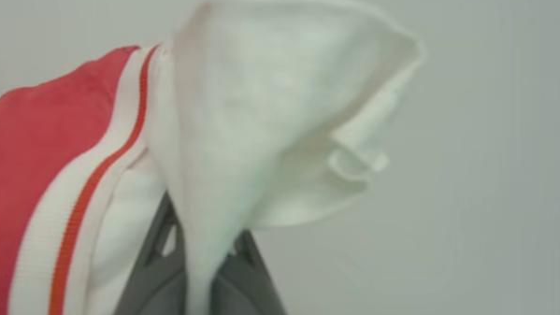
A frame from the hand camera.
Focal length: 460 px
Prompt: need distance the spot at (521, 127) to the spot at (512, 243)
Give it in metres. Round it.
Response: It comes to 0.08 m.

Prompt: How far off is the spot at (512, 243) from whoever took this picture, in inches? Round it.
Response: Roughly 14 in from the viewpoint.

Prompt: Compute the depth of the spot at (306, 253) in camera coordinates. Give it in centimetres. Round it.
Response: Somewhere near 34 cm.

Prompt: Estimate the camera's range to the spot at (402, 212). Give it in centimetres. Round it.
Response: The depth is 33 cm.

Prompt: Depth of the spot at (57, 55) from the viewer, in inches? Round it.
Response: Looks like 11 in.

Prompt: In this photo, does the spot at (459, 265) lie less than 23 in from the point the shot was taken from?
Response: yes

